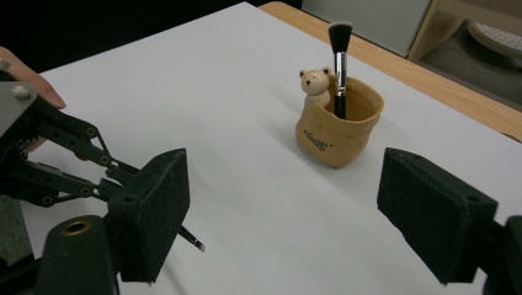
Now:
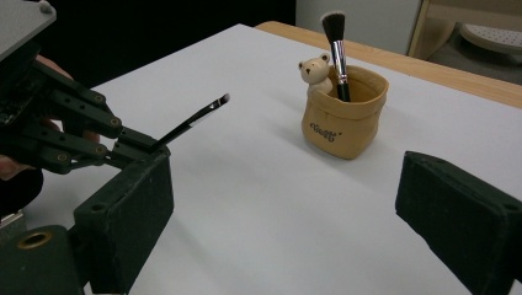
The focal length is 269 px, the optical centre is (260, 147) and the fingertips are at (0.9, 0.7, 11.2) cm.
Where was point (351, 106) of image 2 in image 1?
[345, 123]
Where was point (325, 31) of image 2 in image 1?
[330, 38]
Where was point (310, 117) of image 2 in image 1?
[305, 124]
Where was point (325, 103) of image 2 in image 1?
[320, 116]
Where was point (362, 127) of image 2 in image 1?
[352, 142]
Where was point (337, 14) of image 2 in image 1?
[345, 24]
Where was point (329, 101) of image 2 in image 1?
[324, 114]
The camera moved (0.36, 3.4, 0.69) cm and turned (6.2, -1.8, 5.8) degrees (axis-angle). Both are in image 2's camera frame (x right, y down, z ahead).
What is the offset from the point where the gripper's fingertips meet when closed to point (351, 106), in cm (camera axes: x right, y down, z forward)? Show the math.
Match in image 1: (345, 123)
Lens distortion: small
Corrected for the turn = (345, 123) rotated by (-6.2, 1.8, -5.8) degrees = (352, 143)
Parallax in y = 143 - 106 = 37 px
Pixels from centre = 143 - 147 = -4 px
Depth = (focal length × move down - pixels from centre × move ahead) / parallax = (269 × 3.4 - (-4) × 0.69) / 37 = (914.6 - (-2.76)) / 37 = 917.36 / 37 = 24.8 cm
Right of the camera = (x - centre x) × depth / focal length = (351 - 260) × 24.8 / 269 = 8.4 cm
Down from the camera = (y - centre y) × depth / focal length = (106 - 147) × 24.8 / 269 = -3.8 cm
Offset = (right, down, depth) - fingertips = (8.4, -3.8, 24.8) - (0.9, 0.7, 11.2) = (7.5, -4.5, 13.6) cm
Between the fingers? no
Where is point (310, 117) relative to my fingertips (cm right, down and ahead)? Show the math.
Match in image 1: (305, 124)
Lens distortion: small
Corrected for the turn = (305, 124) rotated by (-6.2, 1.8, -5.8) degrees = (312, 148)
Parallax in y = 148 - 117 = 31 px
Pixels from centre = 148 - 147 = 1 px
Depth = (focal length × move down - pixels from centre × move ahead) / parallax = (269 × 3.4 - 1 × 0.69) / 31 = (914.6 - 0.69) / 31 = 913.91 / 31 = 29.5 cm
Right of the camera = (x - centre x) × depth / focal length = (310 - 260) × 29.5 / 269 = 5.5 cm
Down from the camera = (y - centre y) × depth / focal length = (117 - 147) × 29.5 / 269 = -3.3 cm
Offset = (right, down, depth) - fingertips = (5.5, -3.3, 29.5) - (0.9, 0.7, 11.2) = (4.6, -4.0, 18.3) cm
Between the fingers? no
